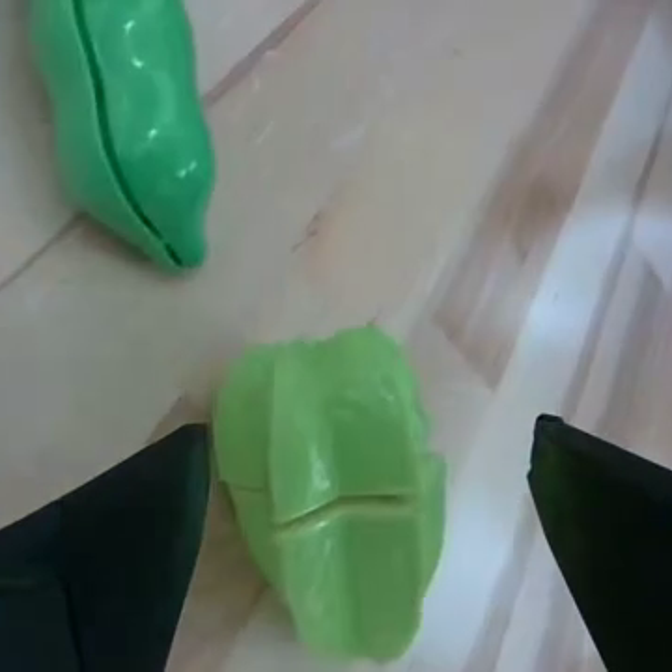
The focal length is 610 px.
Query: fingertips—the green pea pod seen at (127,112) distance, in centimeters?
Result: The fingertips are 8 cm from the green pea pod seen at (127,112).
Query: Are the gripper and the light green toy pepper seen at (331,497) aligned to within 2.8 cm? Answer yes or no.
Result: yes
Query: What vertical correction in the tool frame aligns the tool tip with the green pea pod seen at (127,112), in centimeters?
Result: In the gripper's own frame, the vertical correction needed to align with the green pea pod seen at (127,112) is 6 cm up.
